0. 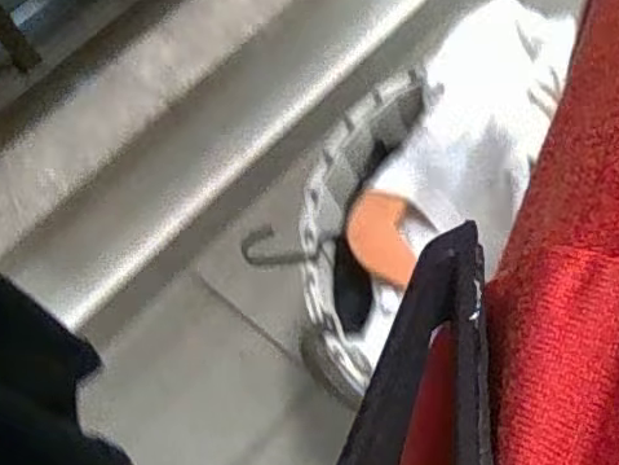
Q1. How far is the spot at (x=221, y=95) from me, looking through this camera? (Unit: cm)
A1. about 99.1 cm

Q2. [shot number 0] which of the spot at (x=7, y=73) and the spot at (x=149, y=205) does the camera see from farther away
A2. the spot at (x=149, y=205)

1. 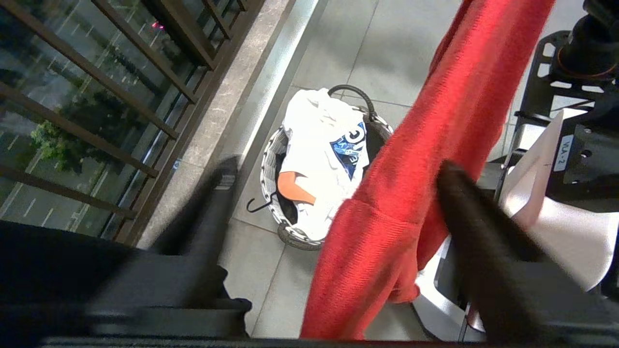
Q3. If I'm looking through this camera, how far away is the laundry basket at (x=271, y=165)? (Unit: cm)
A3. about 85.0 cm

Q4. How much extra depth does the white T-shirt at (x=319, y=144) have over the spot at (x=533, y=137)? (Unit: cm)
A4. about 26.4 cm

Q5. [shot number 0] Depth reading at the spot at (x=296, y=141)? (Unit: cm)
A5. about 116.3 cm

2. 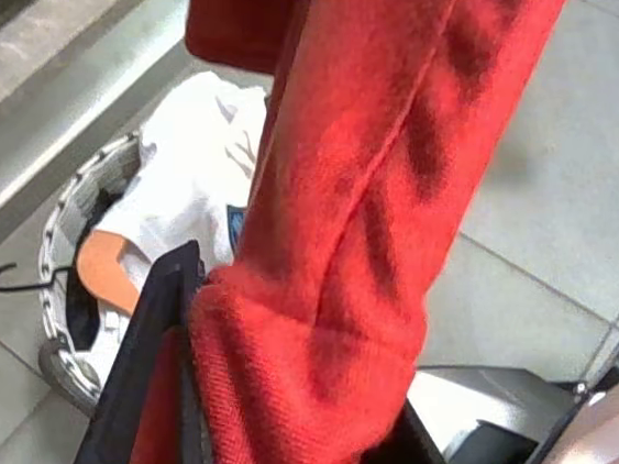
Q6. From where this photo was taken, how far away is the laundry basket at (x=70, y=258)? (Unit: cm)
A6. about 79.2 cm

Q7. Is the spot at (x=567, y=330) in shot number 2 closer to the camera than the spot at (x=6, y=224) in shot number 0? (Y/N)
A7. N

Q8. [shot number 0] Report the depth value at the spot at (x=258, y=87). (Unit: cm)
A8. about 105.2 cm

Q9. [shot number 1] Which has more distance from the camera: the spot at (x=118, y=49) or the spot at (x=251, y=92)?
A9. the spot at (x=251, y=92)

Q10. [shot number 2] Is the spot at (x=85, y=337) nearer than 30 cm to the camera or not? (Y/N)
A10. N

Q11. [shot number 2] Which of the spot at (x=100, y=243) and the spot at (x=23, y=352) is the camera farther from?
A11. the spot at (x=23, y=352)

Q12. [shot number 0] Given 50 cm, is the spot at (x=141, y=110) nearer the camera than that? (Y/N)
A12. N

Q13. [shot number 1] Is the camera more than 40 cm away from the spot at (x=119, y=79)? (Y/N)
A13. Y

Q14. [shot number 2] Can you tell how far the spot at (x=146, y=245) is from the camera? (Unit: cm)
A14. about 76.3 cm

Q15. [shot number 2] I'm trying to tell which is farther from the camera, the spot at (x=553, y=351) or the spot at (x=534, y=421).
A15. the spot at (x=553, y=351)

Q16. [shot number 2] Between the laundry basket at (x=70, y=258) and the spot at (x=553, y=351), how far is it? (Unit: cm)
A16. about 72.5 cm

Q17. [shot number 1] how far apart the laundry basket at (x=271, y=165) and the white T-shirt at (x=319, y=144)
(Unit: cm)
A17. about 14.4 cm

